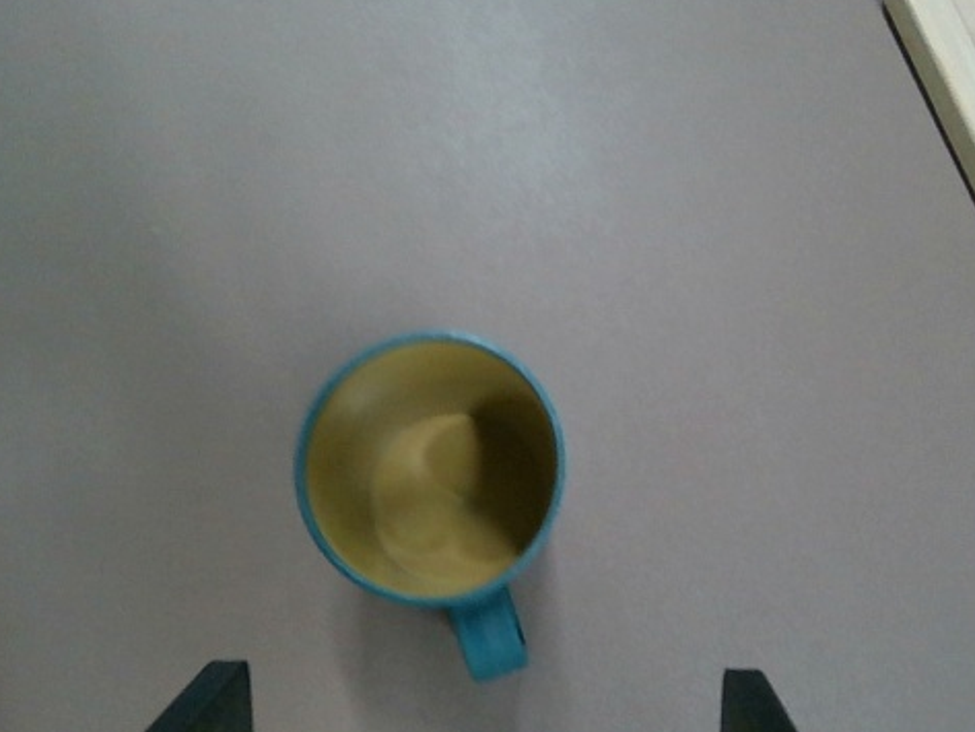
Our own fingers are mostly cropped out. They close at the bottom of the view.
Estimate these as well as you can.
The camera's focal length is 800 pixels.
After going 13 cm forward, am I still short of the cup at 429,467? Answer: Yes.
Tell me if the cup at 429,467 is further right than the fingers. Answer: No.
